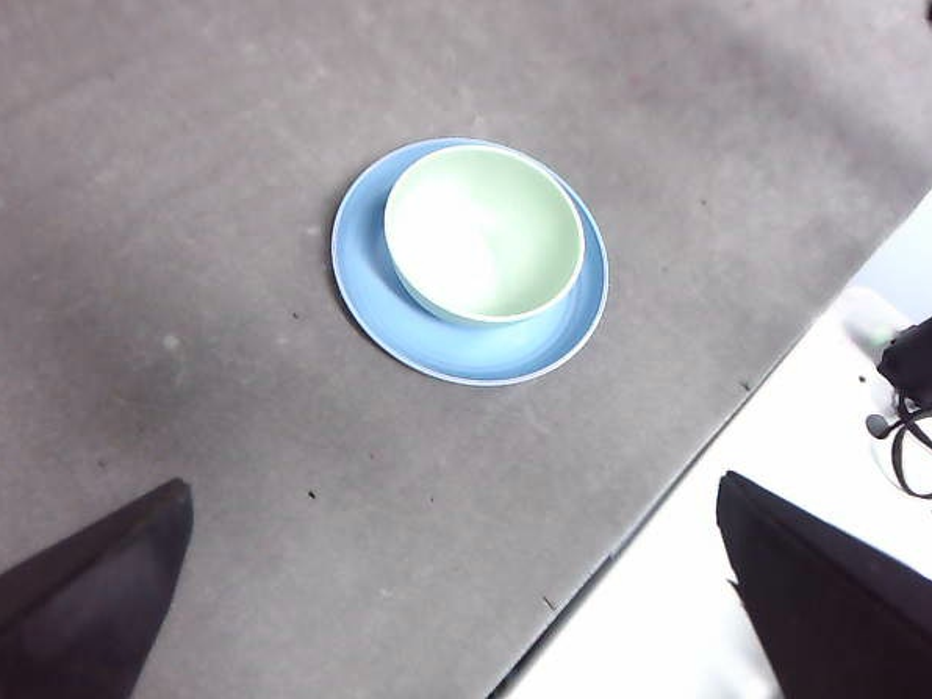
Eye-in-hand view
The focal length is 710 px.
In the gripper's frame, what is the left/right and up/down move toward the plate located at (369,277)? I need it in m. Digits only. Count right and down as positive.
(-0.063, 0.074)
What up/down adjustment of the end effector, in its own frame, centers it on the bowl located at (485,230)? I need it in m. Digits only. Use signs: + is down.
0.050
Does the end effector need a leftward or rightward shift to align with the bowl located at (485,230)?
right
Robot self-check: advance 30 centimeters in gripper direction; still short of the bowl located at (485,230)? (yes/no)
Yes.
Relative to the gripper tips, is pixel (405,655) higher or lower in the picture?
Lower.
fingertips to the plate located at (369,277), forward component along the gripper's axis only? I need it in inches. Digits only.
14.9
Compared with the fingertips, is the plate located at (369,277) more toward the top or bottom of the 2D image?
Top.
